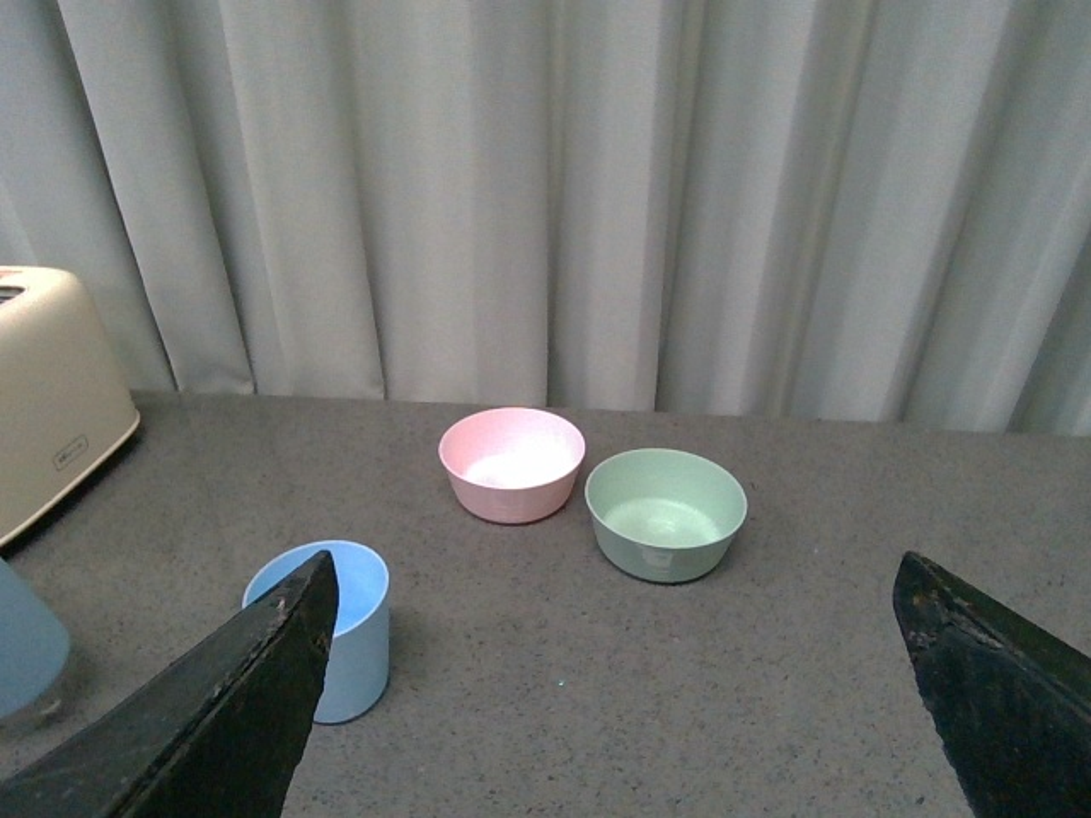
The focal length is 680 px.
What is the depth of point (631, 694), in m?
0.41
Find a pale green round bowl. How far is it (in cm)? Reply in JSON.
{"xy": [669, 510], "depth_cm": 55.2}
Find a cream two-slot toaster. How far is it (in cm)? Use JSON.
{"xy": [70, 413], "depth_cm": 55.2}
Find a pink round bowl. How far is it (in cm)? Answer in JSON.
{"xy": [513, 459], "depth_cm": 61.2}
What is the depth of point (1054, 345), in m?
0.66
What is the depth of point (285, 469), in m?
0.61
